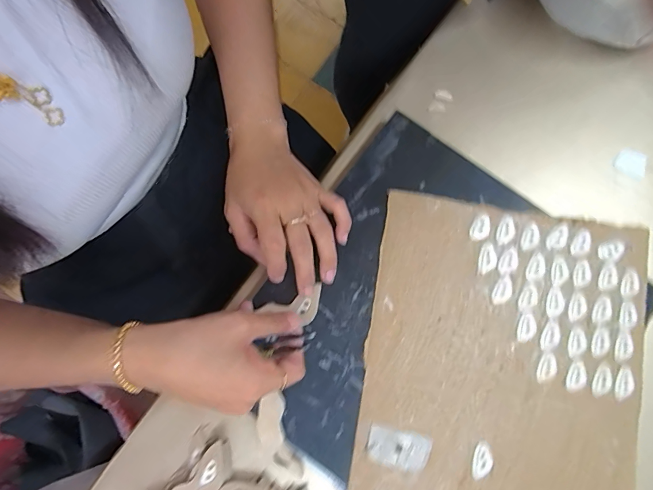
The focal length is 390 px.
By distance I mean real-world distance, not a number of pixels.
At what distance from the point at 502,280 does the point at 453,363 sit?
0.09 meters

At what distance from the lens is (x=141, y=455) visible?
0.36 metres

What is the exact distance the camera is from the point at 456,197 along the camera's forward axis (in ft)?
1.18

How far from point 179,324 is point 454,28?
1.288 ft

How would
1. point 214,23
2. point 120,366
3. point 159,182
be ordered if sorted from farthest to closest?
point 159,182
point 214,23
point 120,366

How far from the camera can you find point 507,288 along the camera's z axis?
341mm

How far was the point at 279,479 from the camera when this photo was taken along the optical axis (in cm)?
35.5

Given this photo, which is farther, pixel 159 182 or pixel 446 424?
pixel 159 182

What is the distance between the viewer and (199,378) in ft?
0.92

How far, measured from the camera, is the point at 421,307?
344 millimetres

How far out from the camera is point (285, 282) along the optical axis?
348mm

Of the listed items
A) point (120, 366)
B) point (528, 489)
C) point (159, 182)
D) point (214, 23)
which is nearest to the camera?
point (120, 366)

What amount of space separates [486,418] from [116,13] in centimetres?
38.1

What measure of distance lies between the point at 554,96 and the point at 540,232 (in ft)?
0.52

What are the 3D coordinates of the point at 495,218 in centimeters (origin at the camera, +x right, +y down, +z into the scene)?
(15.7, -2.5, 35.3)

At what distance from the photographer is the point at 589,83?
0.39m

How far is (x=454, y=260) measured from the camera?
348 millimetres

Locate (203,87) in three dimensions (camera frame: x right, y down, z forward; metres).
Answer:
(-0.117, -0.151, 0.388)

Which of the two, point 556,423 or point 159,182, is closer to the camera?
point 556,423

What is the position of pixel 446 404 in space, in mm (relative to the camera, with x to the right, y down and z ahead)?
(104, 136, 329)

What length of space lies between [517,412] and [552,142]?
0.860ft

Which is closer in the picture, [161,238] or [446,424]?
[446,424]

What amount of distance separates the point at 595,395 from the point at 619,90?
1.008 ft
